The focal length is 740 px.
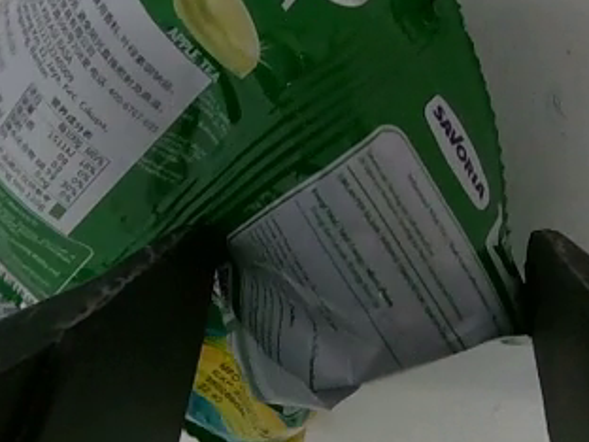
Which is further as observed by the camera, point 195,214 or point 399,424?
point 399,424

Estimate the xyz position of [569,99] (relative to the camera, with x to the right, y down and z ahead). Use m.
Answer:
(0.055, -0.024, 0.141)

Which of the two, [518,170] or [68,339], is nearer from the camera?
[68,339]

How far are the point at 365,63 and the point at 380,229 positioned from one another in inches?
1.09

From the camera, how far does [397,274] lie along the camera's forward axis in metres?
0.13

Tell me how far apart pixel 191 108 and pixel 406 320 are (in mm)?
51

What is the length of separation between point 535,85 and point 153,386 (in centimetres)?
9.0

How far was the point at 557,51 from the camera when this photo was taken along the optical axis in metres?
0.14

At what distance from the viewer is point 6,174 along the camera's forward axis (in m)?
0.16

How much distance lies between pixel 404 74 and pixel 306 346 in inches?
2.01

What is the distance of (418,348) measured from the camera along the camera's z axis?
13.0cm

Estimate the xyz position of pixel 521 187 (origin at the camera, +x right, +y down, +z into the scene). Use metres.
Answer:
(0.049, -0.007, 0.154)

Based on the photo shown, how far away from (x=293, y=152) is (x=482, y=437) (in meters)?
0.11

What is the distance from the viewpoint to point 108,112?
0.14 metres

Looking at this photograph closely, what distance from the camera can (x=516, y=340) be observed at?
17.4 cm

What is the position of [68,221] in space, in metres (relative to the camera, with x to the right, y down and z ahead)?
(-0.044, 0.000, 0.154)

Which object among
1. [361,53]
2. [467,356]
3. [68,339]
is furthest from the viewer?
[467,356]

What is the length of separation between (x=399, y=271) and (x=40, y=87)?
7.6cm

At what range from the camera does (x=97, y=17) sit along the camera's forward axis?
0.429 ft

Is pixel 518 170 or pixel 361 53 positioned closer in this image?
pixel 361 53

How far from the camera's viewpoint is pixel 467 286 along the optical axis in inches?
4.99

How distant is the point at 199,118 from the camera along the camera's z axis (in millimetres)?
126

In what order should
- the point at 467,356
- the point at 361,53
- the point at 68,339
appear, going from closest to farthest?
the point at 68,339, the point at 361,53, the point at 467,356
